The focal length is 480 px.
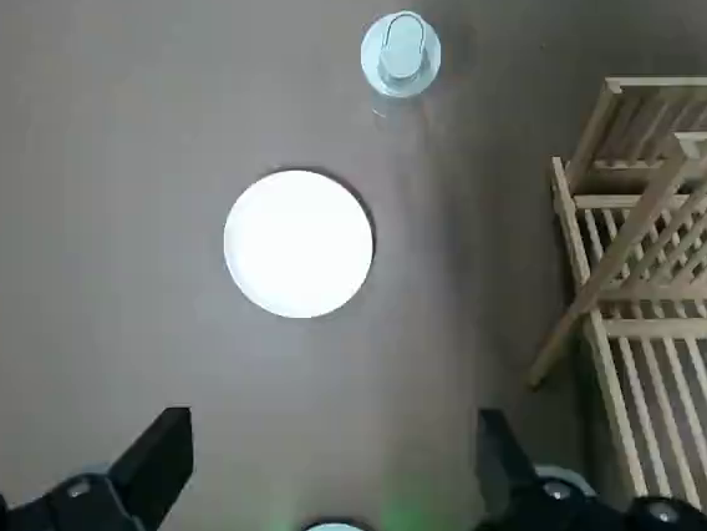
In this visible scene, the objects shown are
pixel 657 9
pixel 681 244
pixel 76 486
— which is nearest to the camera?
pixel 76 486

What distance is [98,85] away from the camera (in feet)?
1.91

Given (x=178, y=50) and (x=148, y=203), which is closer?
(x=178, y=50)

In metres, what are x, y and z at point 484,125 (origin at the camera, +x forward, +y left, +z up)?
(0.577, -0.158, 0.169)

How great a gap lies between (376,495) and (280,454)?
0.15 metres

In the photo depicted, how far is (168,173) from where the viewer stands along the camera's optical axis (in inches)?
23.73

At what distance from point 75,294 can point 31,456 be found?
0.26m

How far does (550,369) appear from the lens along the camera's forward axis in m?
0.65

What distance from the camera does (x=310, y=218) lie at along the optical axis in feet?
1.99

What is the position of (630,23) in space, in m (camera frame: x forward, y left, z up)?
(0.546, -0.322, 0.282)

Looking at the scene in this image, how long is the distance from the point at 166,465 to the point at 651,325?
1.597 feet

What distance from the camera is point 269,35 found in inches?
22.13

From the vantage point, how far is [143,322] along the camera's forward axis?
25.49 inches

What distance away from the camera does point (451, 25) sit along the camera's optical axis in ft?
1.82

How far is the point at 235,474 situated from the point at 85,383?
0.24 meters

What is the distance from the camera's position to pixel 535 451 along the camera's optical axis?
2.197ft

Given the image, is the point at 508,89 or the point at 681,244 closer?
the point at 681,244

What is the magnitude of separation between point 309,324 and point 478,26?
420mm

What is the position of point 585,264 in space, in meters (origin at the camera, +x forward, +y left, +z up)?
(0.498, -0.243, 0.001)

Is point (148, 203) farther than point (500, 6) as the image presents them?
Yes

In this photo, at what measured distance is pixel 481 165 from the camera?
1.928 feet

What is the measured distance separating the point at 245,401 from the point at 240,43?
46.1cm

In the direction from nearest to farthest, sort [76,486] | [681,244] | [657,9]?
[76,486], [681,244], [657,9]
